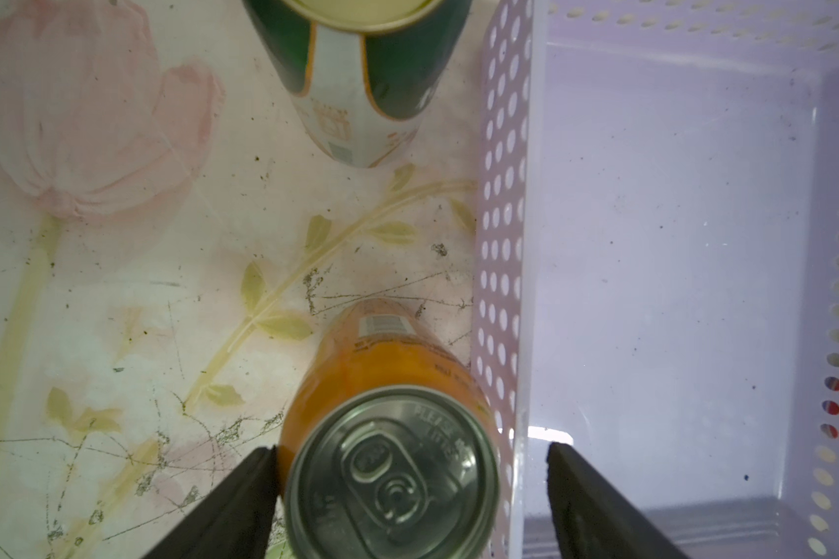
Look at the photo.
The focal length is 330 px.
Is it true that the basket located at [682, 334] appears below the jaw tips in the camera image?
No.
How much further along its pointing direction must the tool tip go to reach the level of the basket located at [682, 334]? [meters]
~0.118 m.
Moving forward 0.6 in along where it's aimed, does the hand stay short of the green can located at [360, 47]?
Yes.
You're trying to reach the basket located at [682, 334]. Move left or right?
Right.
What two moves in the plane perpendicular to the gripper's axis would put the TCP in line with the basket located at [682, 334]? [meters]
Right by 0.180 m and down by 0.044 m.
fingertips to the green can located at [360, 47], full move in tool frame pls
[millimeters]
Left by 12 mm, up by 98 mm and forward by 33 mm.
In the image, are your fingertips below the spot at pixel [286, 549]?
No.
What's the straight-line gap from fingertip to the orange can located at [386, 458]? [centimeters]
~1.8 cm.
